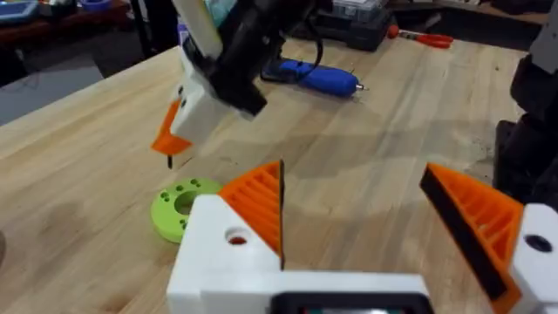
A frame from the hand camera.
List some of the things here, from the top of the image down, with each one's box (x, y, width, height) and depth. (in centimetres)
1. black tool case: [292, 0, 100, 51], 74.0 cm
2. red pliers: [387, 24, 66, 25], 79.9 cm
3. blue electric screwdriver: [262, 59, 104, 39], 57.9 cm
4. green plastic ring: [151, 178, 70, 65], 35.7 cm

